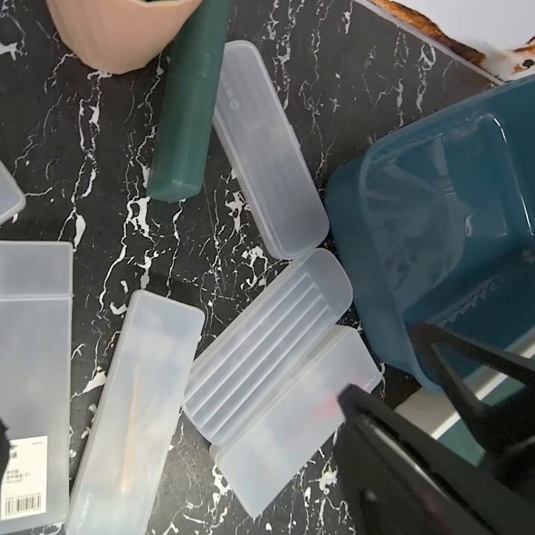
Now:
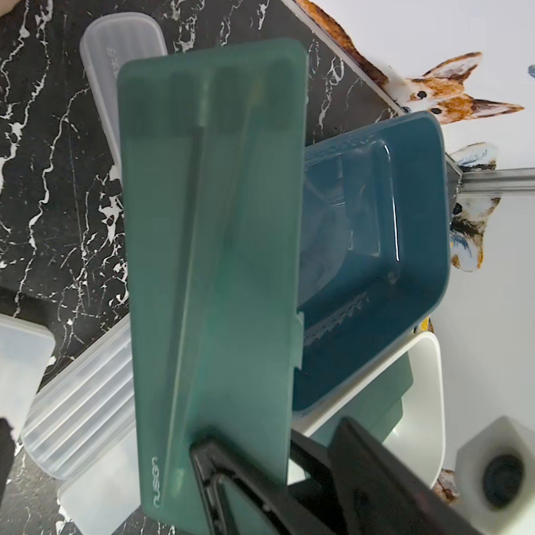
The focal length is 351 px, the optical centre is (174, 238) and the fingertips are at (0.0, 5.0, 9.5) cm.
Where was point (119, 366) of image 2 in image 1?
[255, 344]
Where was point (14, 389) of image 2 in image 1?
[174, 360]
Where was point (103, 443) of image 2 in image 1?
[250, 414]
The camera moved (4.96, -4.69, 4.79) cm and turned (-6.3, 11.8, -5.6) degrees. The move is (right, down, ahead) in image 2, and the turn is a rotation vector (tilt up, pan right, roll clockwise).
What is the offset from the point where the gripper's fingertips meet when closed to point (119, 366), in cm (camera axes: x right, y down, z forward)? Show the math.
In image 1: (255, 344)
Lens distortion: small
Without the rotation = (255, 344) rotated by (6.3, -11.8, 5.6) degrees = (172, 305)
Parallax in y = 305 - 366 = -61 px
Pixels from centre = 305 - 238 = 67 px
Depth = (focal length × move down - pixels from centre × move ahead) / parallax = (351 × (-4.69) - 67 × 4.79) / (-61) = (-1646.19 - 320.93) / (-61) = -1967.12 / (-61) = 32.2 cm
Right of the camera ≈ -5.1 cm
Down from the camera ≈ 11.0 cm
Offset = (right, down, depth) - fingertips = (-5.1, 11.0, 32.2) - (0.0, 5.0, 9.5) = (-5.1, 6.0, 22.7) cm
Between the fingers? no
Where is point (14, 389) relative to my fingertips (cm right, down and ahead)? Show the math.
In image 1: (174, 360)
Lens distortion: small
Without the rotation = (174, 360) rotated by (6.3, -11.8, 5.6) degrees = (92, 316)
Parallax in x = 92 - 14 = 78 px
Pixels from centre = 92 - 174 = -82 px
Depth = (focal length × move right - pixels from centre × move ahead) / parallax = (351 × 4.96 - (-82) × 4.79) / 78 = (1740.96 - (-392.78)) / 78 = 2133.74 / 78 = 27.4 cm
Right of the camera ≈ -12.5 cm
Down from the camera ≈ 11.0 cm
Offset = (right, down, depth) - fingertips = (-12.5, 11.0, 27.4) - (0.0, 5.0, 9.5) = (-12.5, 6.0, 17.9) cm
Between the fingers? no
